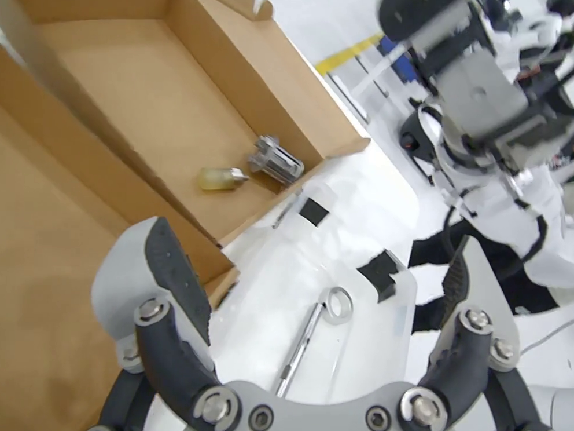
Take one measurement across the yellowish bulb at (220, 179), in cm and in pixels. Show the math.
Real size ≈ 6.0 cm
Opposite edges: (196, 180), (248, 179)
Size in pixels = √((248 − 196)² + (180 − 179)²) = 52 px
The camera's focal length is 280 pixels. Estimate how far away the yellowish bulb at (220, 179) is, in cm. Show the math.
Distance = focal length × real size ÷ size in pixels = 280 × 6.0 ÷ 52 = 32.3 cm
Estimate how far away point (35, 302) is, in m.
0.189
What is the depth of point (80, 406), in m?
0.182
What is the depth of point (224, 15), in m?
0.419
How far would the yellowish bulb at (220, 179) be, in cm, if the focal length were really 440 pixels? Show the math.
Distance = focal length × real size ÷ size in pixels = 440 × 6.0 ÷ 52 = 50.8 cm
